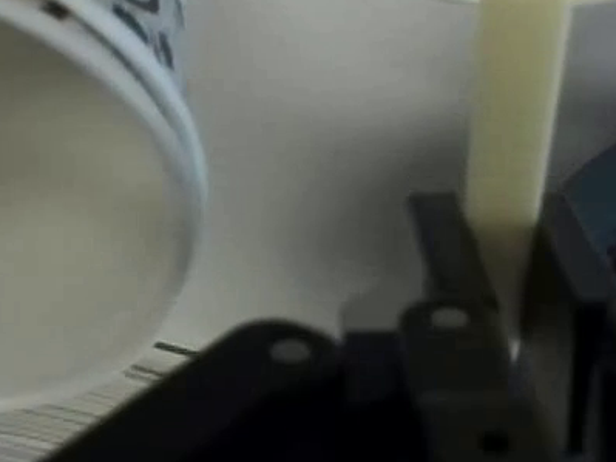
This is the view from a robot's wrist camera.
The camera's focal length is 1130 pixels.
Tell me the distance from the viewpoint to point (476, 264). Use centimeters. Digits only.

14.4

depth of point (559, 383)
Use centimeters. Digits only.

14.4

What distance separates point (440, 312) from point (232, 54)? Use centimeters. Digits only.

18.0

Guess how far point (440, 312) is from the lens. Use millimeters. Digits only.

130

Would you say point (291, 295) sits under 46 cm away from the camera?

Yes.

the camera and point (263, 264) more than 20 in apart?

No.

